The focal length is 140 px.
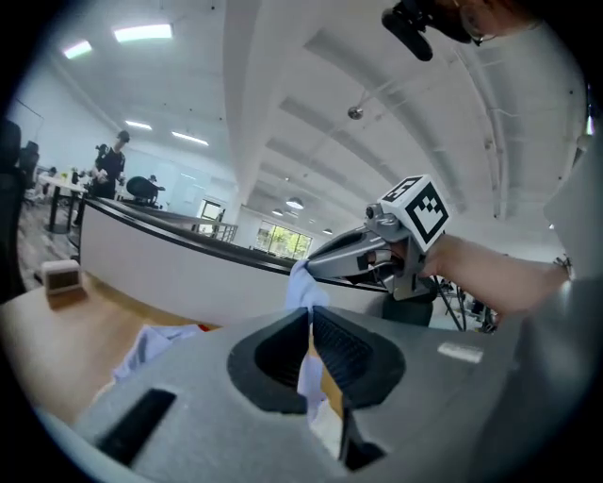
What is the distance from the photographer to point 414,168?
9.653 feet

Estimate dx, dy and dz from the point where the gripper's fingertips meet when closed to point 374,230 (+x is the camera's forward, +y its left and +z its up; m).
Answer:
(0.075, -0.085, 0.064)

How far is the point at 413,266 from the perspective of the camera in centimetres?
14.2

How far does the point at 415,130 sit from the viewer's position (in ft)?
5.96

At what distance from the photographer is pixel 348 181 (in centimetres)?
470.5

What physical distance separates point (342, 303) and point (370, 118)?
122.65 inches

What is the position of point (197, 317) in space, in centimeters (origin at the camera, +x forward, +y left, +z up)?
(36.7, 36.1, -26.1)

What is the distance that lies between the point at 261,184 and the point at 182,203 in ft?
10.04

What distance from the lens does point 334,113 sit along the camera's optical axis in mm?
2302

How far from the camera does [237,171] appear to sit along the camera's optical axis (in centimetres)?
279.6

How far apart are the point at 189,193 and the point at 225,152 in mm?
1782

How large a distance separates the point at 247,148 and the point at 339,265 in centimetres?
285.0

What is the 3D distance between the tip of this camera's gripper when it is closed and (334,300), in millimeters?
523

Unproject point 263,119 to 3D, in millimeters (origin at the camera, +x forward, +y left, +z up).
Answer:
(2090, 789, 2169)

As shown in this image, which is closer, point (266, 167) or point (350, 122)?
point (350, 122)

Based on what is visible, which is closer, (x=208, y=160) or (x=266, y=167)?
(x=208, y=160)

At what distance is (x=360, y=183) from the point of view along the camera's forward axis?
15.065 ft

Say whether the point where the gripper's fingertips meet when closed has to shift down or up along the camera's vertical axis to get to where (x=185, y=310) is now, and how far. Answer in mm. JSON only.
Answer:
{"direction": "down", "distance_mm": 182}

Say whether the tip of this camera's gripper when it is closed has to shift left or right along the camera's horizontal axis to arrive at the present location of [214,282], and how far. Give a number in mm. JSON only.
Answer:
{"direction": "left", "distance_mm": 294}

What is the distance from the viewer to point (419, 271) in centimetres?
14.2

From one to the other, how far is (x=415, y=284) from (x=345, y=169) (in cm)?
460.1

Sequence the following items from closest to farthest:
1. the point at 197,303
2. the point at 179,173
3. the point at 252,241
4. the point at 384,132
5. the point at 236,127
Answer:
1. the point at 197,303
2. the point at 236,127
3. the point at 384,132
4. the point at 179,173
5. the point at 252,241

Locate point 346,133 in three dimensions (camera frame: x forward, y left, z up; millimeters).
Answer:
(2760, -899, 2394)

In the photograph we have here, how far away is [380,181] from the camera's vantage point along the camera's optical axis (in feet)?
13.28

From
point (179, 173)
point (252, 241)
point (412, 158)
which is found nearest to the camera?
point (412, 158)

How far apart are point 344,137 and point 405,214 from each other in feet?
12.11

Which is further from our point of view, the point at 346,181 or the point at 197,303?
the point at 346,181
